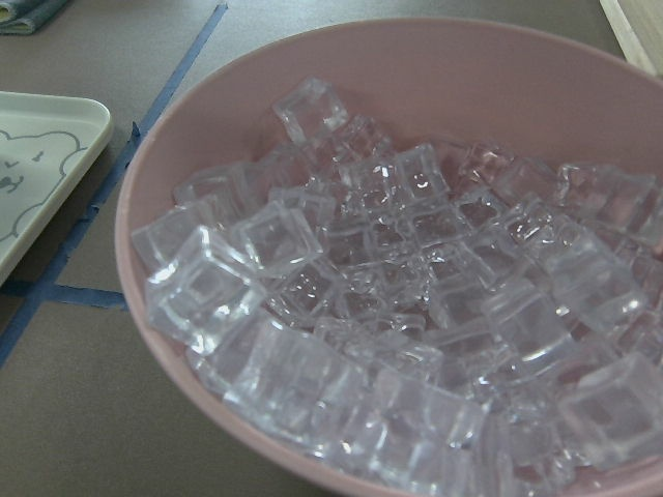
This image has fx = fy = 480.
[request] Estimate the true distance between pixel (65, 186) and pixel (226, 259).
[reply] Looks like 0.176 metres.
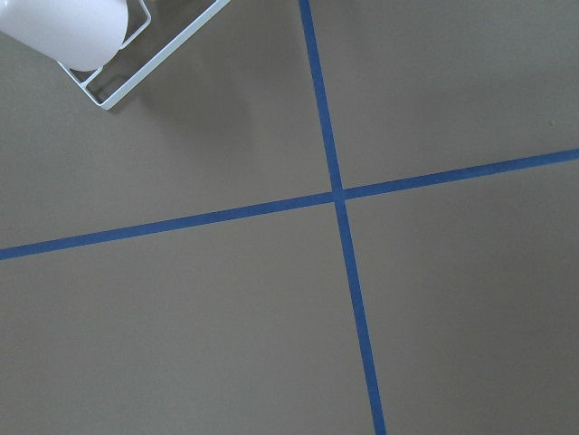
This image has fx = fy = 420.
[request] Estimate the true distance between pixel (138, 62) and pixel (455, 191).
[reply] Looks like 0.319 metres.
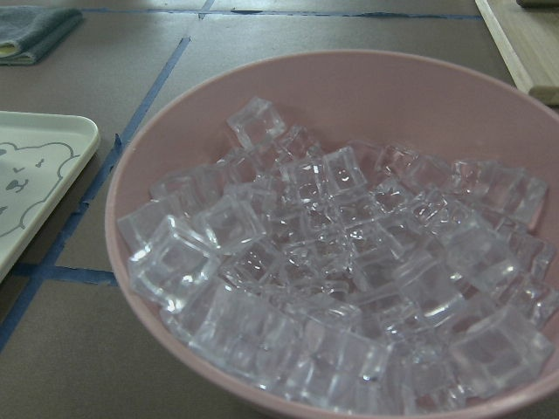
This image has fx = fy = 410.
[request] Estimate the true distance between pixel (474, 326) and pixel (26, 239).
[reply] Looks like 0.262 metres.
